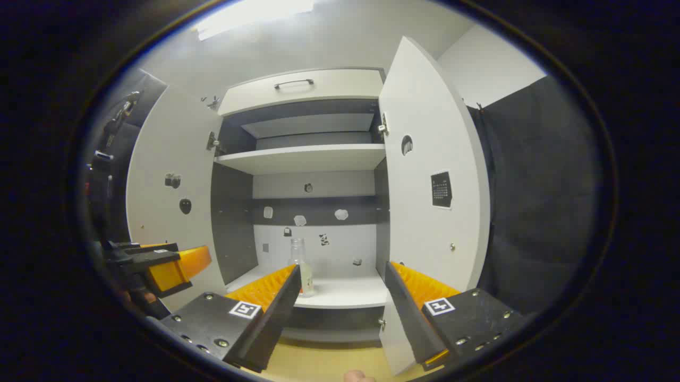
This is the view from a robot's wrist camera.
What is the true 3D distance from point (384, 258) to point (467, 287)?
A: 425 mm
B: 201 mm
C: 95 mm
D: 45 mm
A
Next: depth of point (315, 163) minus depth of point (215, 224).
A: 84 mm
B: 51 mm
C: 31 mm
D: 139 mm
D
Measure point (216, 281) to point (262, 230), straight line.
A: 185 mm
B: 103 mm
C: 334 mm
C
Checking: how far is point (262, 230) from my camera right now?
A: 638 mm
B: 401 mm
A
